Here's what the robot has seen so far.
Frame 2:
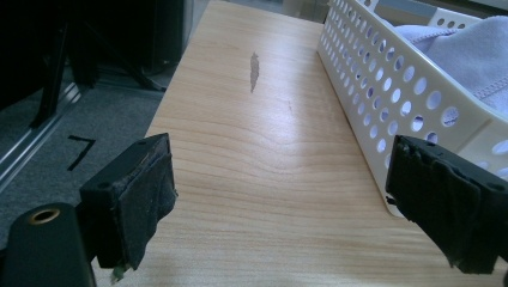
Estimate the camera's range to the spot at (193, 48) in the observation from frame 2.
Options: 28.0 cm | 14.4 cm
28.0 cm
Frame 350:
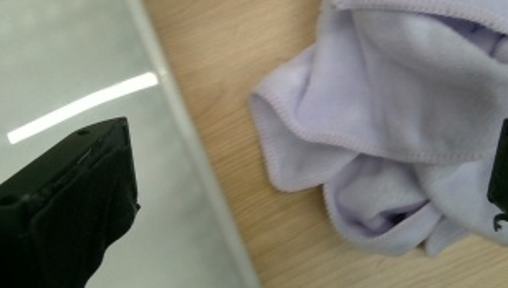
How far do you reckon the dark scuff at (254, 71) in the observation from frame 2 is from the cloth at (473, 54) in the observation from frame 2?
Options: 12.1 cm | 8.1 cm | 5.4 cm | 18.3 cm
18.3 cm
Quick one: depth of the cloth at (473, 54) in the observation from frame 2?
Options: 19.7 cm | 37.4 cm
19.7 cm
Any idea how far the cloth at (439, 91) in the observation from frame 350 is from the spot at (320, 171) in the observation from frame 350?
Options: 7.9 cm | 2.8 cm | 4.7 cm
7.9 cm
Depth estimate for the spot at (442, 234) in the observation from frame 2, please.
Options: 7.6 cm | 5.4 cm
7.6 cm
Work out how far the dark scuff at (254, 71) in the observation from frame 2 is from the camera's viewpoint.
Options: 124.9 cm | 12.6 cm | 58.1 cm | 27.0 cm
27.0 cm
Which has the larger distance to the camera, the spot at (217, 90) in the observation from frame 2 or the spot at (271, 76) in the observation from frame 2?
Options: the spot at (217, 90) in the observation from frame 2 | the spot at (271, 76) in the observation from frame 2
the spot at (271, 76) in the observation from frame 2
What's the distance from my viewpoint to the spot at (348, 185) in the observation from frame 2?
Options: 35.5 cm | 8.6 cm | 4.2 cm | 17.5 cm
17.5 cm
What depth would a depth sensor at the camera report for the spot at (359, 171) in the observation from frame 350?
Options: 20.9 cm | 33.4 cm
20.9 cm
